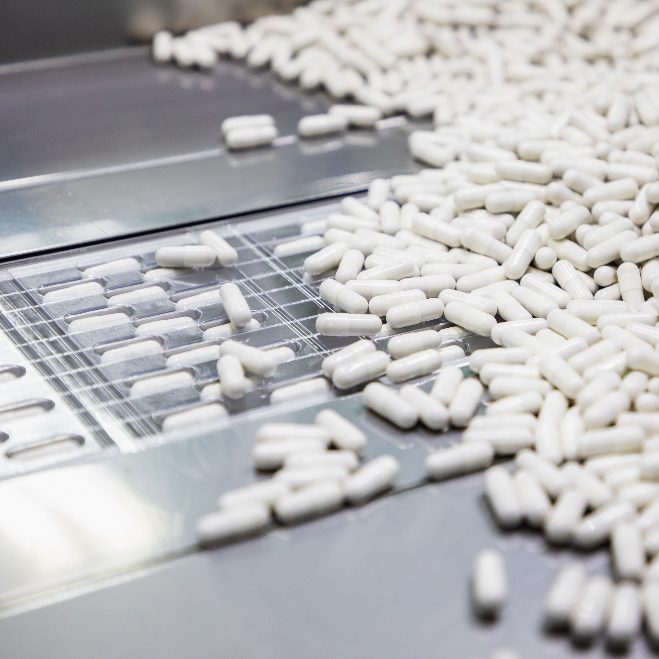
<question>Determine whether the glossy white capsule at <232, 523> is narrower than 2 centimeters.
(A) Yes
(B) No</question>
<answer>A</answer>
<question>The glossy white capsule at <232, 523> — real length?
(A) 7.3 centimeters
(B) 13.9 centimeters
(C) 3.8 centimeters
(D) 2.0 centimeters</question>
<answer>D</answer>
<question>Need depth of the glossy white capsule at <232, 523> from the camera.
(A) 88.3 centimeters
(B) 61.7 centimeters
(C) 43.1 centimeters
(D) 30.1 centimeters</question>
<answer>D</answer>
